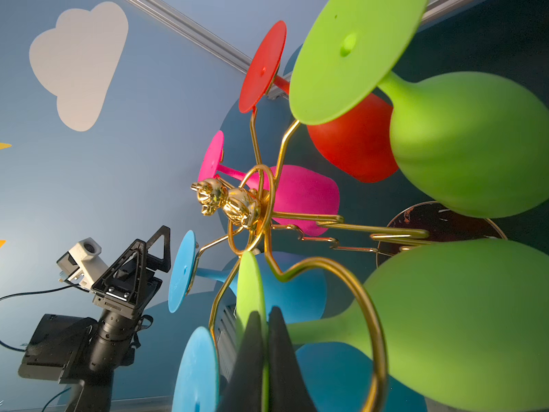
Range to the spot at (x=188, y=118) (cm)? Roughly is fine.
roughly 65 cm
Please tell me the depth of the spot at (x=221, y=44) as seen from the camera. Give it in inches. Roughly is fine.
roughly 25 in
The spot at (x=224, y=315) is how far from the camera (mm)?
roughly 797 mm
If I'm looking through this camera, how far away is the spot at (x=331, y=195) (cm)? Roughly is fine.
roughly 31 cm
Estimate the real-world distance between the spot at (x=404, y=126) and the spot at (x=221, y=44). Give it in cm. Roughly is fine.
roughly 67 cm
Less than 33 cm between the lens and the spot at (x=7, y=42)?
no
